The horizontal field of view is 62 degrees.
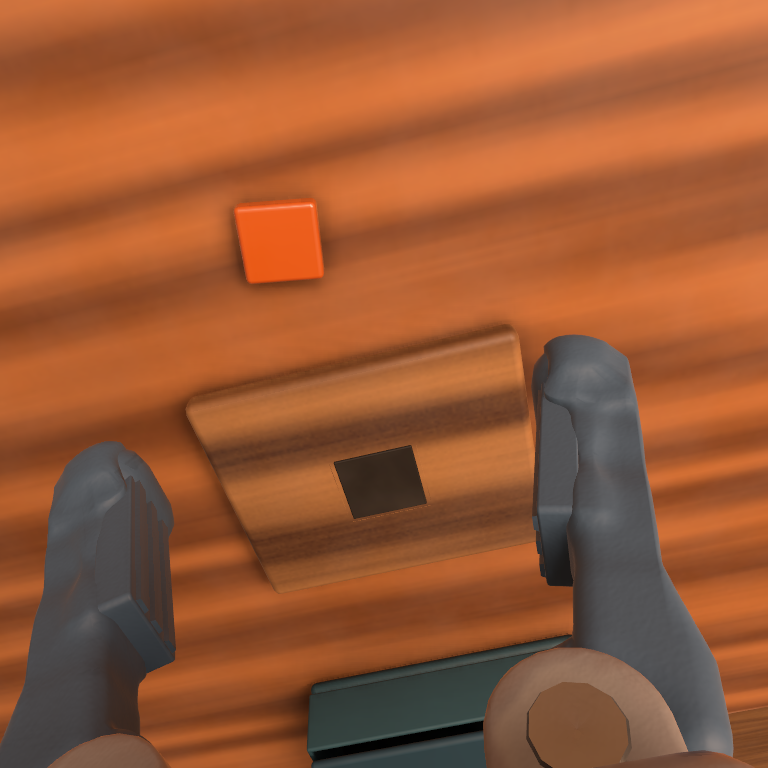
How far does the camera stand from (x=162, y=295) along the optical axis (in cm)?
24.4

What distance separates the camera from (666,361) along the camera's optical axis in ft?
0.892

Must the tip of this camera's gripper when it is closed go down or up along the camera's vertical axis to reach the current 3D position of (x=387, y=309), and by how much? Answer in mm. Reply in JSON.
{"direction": "up", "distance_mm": 39}

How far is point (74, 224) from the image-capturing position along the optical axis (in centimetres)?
22.8

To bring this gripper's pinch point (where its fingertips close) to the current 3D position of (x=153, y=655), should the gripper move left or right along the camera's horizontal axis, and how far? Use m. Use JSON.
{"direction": "left", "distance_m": 0.027}

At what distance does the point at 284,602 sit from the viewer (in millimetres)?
341

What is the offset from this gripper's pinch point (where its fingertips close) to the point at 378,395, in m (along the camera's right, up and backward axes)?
(0.006, 0.005, -0.137)

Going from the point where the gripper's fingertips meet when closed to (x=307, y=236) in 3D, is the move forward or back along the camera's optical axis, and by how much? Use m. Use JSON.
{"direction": "forward", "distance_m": 0.104}

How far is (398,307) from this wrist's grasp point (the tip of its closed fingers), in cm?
13.6

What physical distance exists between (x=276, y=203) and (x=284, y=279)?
0.028 meters

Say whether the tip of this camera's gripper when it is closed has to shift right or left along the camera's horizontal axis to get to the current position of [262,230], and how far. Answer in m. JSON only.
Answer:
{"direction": "left", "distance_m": 0.035}

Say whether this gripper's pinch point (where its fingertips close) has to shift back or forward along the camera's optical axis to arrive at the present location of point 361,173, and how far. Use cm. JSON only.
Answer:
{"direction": "forward", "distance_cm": 10.1}

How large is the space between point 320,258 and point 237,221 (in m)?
0.032

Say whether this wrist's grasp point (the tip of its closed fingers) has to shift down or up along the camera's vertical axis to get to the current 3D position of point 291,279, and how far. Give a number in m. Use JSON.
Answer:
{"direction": "up", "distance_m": 0.048}

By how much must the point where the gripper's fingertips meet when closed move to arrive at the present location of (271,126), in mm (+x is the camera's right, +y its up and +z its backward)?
(-30, 97, -91)

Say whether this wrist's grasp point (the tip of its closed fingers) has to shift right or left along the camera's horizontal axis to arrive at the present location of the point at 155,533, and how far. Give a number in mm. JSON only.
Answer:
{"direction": "left", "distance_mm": 32}

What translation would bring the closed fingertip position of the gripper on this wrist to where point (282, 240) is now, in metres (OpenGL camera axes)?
(-0.028, 0.061, -0.104)

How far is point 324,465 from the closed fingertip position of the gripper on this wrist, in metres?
0.158

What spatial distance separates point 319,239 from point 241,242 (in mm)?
28

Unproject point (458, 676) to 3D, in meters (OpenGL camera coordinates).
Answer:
(0.042, -0.166, -0.360)
